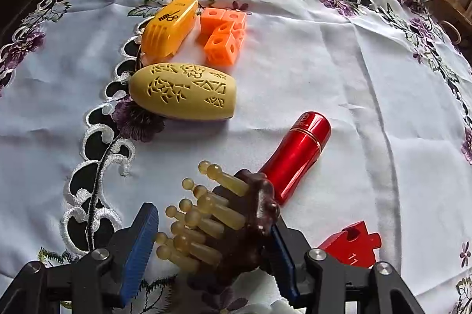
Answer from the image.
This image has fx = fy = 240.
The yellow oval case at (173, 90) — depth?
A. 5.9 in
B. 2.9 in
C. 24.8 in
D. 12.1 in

A

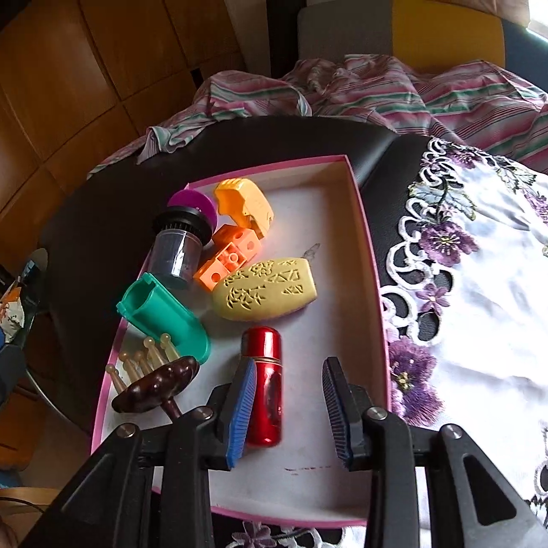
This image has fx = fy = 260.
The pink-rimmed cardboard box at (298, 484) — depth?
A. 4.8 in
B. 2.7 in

A

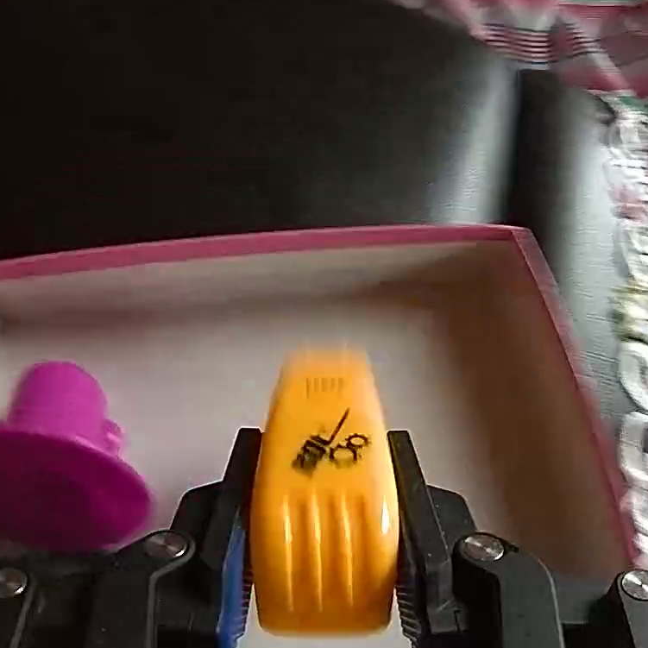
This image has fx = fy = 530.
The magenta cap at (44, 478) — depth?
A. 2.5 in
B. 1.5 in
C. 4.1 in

C

